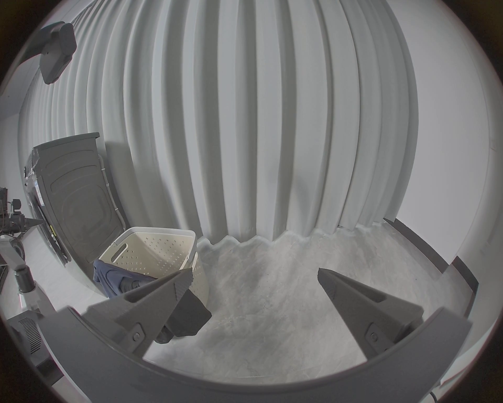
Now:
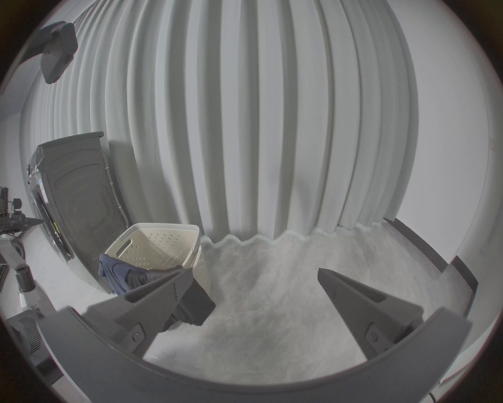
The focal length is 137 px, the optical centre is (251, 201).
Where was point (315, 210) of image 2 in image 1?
[315, 211]
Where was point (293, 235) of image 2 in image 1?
[292, 236]
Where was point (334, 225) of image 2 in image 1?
[334, 226]
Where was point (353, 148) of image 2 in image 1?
[353, 148]
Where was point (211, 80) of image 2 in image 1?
[208, 79]
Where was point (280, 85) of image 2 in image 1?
[279, 84]
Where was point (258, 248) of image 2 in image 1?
[257, 250]
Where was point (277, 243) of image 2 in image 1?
[276, 245]
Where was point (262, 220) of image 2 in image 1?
[261, 222]
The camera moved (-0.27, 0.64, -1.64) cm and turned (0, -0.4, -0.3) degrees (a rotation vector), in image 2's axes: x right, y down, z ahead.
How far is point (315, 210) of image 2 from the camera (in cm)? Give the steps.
Same point in image 1: (315, 211)
Lens distortion: small
With the camera's turn undone = (315, 211) rotated by (0, 0.4, 0.3) degrees = (316, 211)
Disparity in x = 316 - 315 = 1 px, too small to triangulate
Depth: about 86.3 cm
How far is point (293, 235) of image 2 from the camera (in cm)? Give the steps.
Same point in image 1: (292, 236)
Lens distortion: small
With the camera's turn undone = (292, 236) rotated by (0, 0.4, 0.3) degrees = (293, 236)
Disparity in y = 236 - 235 = 1 px, too small to triangulate
Depth: about 99.6 cm
